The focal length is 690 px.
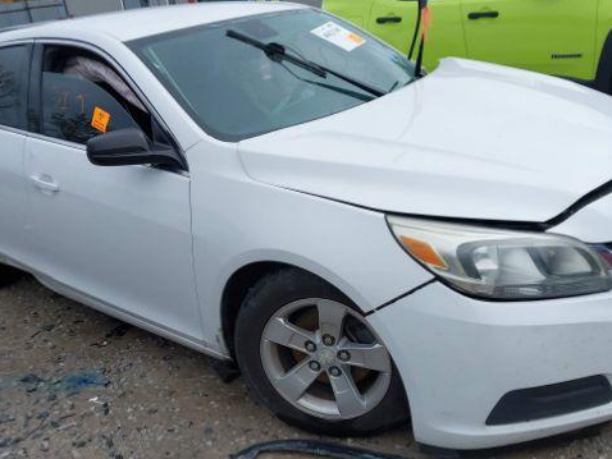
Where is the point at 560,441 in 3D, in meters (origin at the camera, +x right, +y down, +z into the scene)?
(0.90, 0.75, 2.39)

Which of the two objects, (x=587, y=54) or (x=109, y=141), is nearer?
(x=109, y=141)

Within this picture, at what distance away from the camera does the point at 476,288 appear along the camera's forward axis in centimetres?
204

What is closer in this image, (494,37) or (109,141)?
(109,141)

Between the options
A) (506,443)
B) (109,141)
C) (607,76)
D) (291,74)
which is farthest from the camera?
(607,76)

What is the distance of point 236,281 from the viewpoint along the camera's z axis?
256 centimetres

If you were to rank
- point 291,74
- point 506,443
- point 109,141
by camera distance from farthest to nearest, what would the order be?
point 291,74, point 109,141, point 506,443

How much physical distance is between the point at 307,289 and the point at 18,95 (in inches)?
80.9

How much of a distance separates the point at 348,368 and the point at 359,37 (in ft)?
6.57

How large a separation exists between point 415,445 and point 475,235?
918 mm

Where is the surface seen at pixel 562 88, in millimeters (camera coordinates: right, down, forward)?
(1175, -645, 3115)

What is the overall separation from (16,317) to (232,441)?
6.51ft

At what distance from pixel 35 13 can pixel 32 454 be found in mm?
31089

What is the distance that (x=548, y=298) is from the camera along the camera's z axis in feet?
6.67

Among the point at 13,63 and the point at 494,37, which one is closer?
the point at 13,63

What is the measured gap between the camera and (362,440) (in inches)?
102

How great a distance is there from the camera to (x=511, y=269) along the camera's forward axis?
204 cm

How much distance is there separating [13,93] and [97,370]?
147cm

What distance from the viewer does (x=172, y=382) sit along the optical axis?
317cm

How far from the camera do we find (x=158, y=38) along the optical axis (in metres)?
3.05

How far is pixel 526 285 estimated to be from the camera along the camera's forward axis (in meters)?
2.04

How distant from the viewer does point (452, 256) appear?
6.77 feet

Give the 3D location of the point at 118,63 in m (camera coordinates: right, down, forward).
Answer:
(-0.79, -0.70, 2.90)
